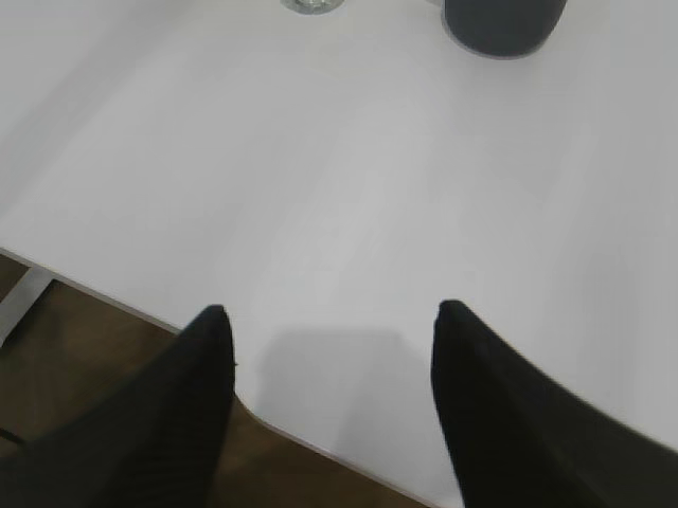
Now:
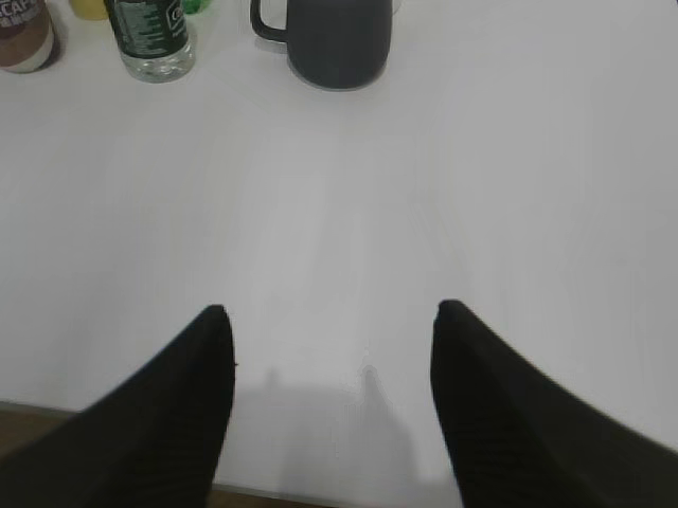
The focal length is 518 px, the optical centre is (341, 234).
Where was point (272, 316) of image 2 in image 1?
[369, 284]
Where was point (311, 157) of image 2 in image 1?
[444, 124]
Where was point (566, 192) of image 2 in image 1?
out of view
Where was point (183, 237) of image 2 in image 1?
[298, 181]
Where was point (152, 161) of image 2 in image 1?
[282, 95]
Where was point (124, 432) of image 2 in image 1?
on the gripper
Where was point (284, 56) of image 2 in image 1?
[439, 7]
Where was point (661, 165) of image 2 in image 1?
out of view
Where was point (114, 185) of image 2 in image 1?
[243, 113]
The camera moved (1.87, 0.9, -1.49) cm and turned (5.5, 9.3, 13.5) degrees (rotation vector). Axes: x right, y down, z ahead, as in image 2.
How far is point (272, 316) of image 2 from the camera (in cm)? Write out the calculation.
Same point in image 1: (369, 284)
Lens distortion: small
Without the rotation = (369, 284) rotated by (-5.5, -9.3, -13.5) degrees = (302, 337)
Parallax in x = 302 − 272 = 30 px
Pixels from centre = 302 − 341 = -39 px
Depth = (focal length × move right − pixels from centre × move ahead) ÷ parallax = (518 × 1.87 − (-39) × (-1.49)) ÷ 30 = (968.66 − 58.11) ÷ 30 = 910.55 ÷ 30 = 30.4 cm
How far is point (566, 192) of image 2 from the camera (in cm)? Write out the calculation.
Same point in image 1: out of view, so can't triangulate
Estimated depth ≈ 37.4 cm
